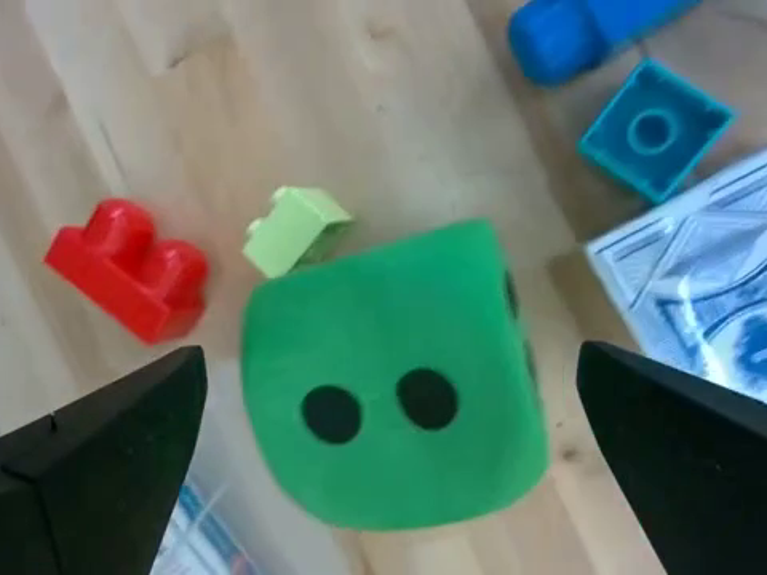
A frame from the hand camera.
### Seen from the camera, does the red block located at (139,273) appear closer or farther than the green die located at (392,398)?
Farther

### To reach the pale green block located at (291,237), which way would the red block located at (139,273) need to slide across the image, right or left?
Right

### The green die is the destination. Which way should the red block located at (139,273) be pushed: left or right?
Right

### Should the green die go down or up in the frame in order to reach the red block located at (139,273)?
Up

